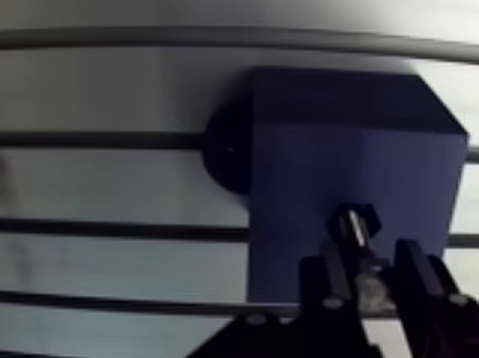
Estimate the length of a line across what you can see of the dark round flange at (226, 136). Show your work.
Real size ≈ 3.8 cm
Edge pixels: (226, 103), (226, 188)
Size in the image = 188 - 103 = 85 px
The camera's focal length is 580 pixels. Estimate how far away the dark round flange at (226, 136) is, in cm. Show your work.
Distance = focal length × real size / size in the image = 580 × 3.8 / 85 = 25.9 cm
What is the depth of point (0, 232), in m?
0.290
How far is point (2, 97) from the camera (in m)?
0.251
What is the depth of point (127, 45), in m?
0.242
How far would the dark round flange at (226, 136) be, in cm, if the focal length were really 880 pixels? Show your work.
Distance = focal length × real size / size in the image = 880 × 3.8 / 85 = 39.3 cm
